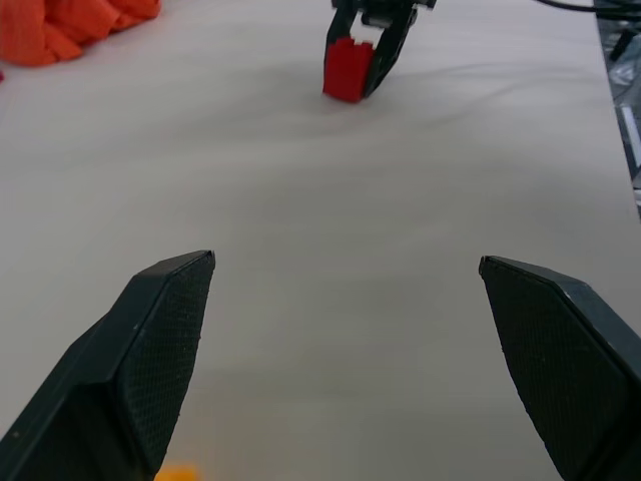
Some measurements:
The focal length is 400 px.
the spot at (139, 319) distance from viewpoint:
2.5 in
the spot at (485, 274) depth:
4.0 in
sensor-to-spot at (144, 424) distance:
2.5 in
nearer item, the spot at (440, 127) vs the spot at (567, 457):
the spot at (567, 457)
